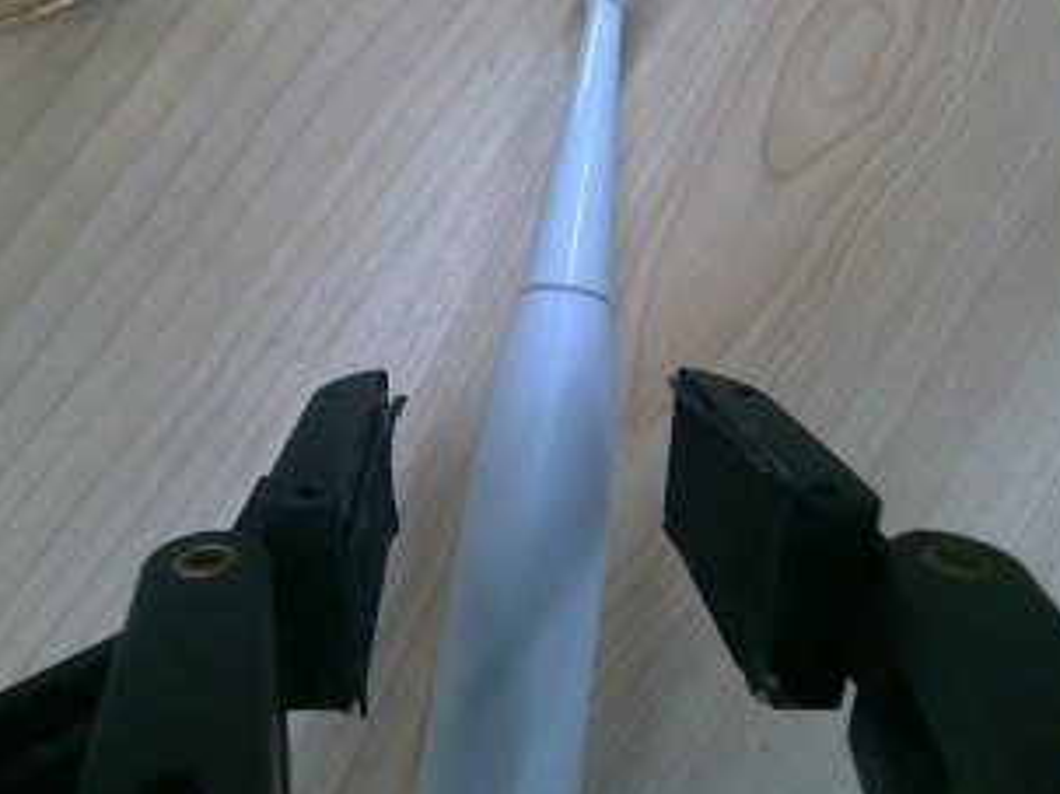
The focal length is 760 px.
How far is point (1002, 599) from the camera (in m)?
0.062
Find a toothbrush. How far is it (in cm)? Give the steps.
Pixel: (547, 477)
Edge pixels: (490, 382), (615, 397)
Span in the image = sqrt((615 - 490)**2 + (397 - 382)**2) = 126 px
Physical span ~ 2.1 cm
Depth = focal length * physical span / span in the image = 760 * 2.1 / 126 = 12.7 cm
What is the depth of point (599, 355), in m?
0.126
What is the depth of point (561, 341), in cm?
12.4
